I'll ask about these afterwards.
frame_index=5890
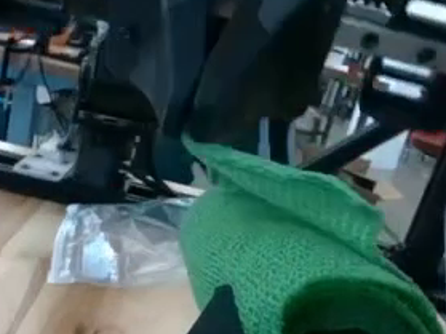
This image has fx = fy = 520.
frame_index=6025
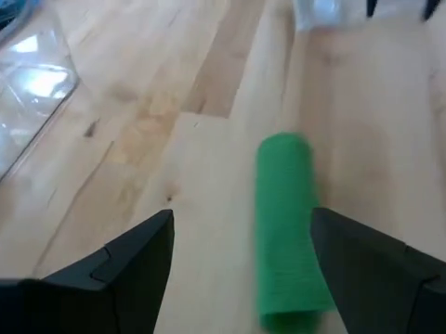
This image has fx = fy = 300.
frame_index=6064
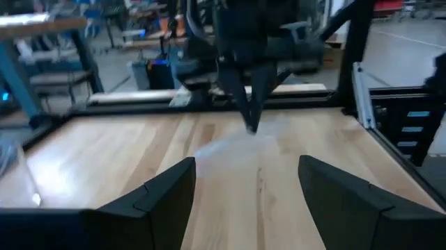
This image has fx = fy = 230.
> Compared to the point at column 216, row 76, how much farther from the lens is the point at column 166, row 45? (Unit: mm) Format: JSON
{"estimate_mm": 1675}
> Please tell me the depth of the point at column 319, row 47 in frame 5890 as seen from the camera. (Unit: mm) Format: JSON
{"estimate_mm": 172}
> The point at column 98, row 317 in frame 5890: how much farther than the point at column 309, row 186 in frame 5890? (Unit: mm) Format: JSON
{"estimate_mm": 243}
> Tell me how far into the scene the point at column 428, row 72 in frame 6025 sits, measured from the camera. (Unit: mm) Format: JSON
{"estimate_mm": 307}
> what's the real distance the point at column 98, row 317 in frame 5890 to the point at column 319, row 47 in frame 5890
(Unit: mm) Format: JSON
{"estimate_mm": 257}
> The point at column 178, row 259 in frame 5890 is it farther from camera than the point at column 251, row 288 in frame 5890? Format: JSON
{"estimate": true}
